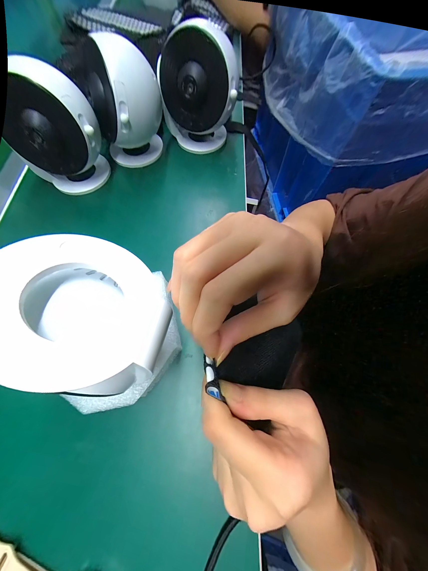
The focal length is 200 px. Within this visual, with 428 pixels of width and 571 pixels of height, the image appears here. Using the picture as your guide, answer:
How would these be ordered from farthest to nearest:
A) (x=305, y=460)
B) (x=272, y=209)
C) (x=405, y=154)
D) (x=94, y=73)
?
1. (x=272, y=209)
2. (x=405, y=154)
3. (x=94, y=73)
4. (x=305, y=460)

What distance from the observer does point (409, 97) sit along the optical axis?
0.207m

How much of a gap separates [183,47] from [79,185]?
22.6 cm

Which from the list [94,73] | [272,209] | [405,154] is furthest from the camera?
[272,209]

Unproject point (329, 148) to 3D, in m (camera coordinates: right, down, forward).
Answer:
(0.164, -0.195, 0.280)

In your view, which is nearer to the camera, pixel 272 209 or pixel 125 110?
pixel 125 110

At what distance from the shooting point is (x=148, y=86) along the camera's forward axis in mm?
249

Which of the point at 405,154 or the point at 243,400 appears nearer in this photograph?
the point at 243,400

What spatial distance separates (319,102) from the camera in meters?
0.267

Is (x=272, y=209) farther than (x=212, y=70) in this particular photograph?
Yes

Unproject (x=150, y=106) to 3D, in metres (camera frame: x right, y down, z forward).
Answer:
(-0.087, -0.243, 0.269)

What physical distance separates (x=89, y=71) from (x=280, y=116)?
0.296 meters

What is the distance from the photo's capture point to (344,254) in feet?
0.814

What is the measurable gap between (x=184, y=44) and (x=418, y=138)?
0.987 feet

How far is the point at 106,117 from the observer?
258 mm

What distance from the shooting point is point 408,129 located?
23.1cm

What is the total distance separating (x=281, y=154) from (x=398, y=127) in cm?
25.9

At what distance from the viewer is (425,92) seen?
205 millimetres

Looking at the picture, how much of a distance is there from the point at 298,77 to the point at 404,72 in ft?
0.579

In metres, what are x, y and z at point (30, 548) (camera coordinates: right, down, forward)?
(-0.151, 0.216, 0.162)

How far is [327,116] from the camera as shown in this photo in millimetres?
266

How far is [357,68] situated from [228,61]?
145mm

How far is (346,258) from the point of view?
250mm
